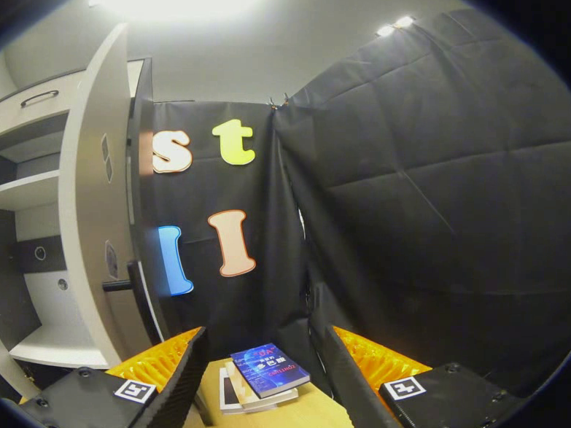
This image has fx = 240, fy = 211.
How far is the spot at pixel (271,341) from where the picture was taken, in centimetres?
Somewhere near 96.5 centimeters.
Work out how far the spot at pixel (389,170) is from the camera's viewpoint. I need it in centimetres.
Approximately 62.1 centimeters.
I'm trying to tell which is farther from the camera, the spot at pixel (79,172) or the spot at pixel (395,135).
It would be the spot at pixel (395,135).
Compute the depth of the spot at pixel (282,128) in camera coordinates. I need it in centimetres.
That's 109.3 centimeters.
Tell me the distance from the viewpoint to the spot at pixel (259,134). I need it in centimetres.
I'd estimate 112.5 centimeters.
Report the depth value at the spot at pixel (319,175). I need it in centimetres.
The camera is 88.0 centimeters from the spot at pixel (319,175).
